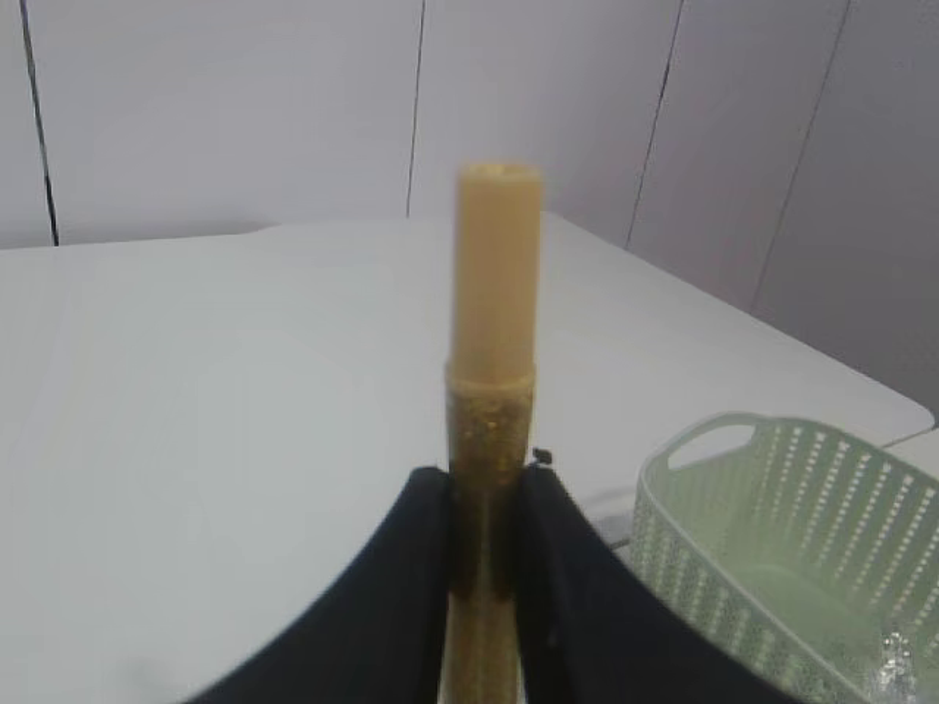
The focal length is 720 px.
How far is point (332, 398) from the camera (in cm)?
54.3
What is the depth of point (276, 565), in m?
0.390
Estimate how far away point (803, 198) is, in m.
1.293
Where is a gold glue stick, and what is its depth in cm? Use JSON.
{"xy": [495, 367], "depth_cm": 10.7}
